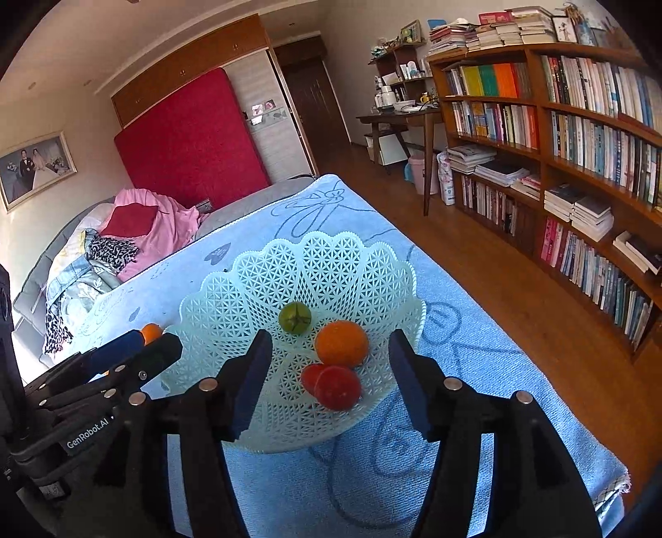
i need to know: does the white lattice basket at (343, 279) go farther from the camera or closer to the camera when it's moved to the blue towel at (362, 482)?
closer
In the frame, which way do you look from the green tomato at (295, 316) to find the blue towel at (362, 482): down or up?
down
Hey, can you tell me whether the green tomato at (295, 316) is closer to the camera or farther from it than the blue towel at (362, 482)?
farther
